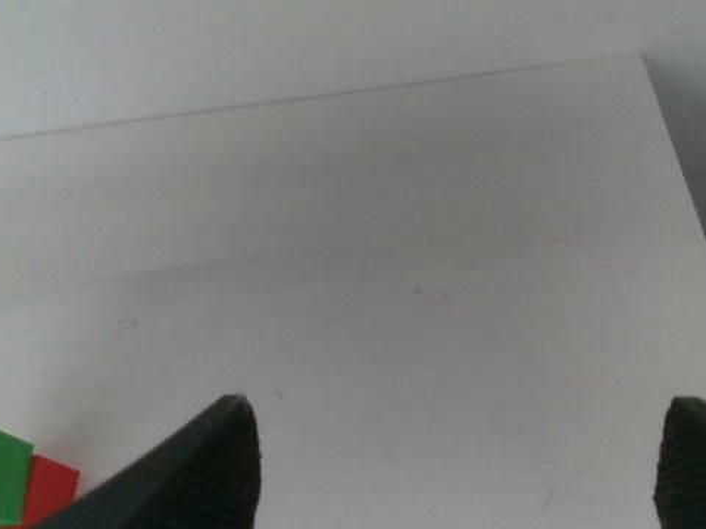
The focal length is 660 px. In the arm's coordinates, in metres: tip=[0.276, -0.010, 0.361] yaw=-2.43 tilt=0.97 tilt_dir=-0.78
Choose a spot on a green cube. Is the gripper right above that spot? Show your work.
Green cube: pixel (3, 453)
Spot straight below the gripper: below the image
Error right in the image: about -0.282 m
Error up in the image: about 0.091 m
Image right, in the arm's axes = (cos(yaw), sin(yaw)) = (cos(-2.43), sin(-2.43)) = (-0.757, -0.653)
Image up, in the arm's axes = (-sin(yaw), cos(yaw)) = (0.653, -0.757)
Move = error right * image right + error up * image up = -0.282 * (-0.757, -0.653) + 0.091 * (0.653, -0.757) = (0.273, 0.115) m
Goal = tip + move = (0.276, -0.010) + (0.273, 0.115) = (0.549, 0.105) m
Length of the move = sqrt(0.273^2 + 0.115^2) = 0.296 m
Lined up (within 0.02 m)? 0.296 >= 0.02, so no
